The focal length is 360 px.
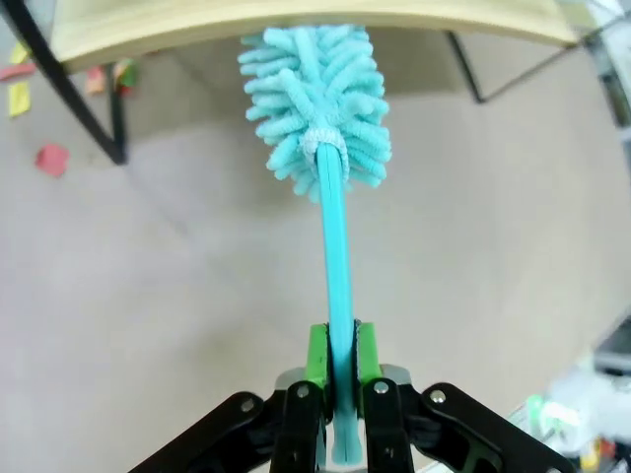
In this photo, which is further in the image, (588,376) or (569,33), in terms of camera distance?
(588,376)

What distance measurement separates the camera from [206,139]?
30.0cm

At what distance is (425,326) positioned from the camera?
0.347m

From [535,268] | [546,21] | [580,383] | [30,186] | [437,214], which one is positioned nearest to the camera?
[546,21]

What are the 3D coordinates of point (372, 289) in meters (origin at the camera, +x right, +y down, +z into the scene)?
(0.049, 0.044, 0.333)

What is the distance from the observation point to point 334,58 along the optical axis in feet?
0.478

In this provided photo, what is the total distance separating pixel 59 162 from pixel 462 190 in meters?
0.411

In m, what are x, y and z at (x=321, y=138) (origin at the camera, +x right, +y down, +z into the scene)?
(0.001, -0.042, 0.140)

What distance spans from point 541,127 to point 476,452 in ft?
1.622

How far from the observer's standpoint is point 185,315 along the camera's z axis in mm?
284

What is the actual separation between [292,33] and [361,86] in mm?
44

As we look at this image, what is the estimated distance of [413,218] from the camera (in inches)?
13.83

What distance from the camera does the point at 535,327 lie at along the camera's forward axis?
0.395 metres

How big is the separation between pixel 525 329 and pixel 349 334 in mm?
363

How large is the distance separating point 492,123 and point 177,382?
44.8 centimetres

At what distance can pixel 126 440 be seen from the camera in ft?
0.839

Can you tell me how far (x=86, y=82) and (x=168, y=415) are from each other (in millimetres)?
321

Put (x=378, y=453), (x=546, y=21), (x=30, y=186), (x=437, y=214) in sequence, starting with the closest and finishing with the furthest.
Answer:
1. (x=378, y=453)
2. (x=546, y=21)
3. (x=30, y=186)
4. (x=437, y=214)

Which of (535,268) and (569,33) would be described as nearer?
(569,33)

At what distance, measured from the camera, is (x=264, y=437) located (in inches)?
3.73

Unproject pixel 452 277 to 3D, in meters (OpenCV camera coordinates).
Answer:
(0.139, 0.037, 0.360)

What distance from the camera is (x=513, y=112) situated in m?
0.410
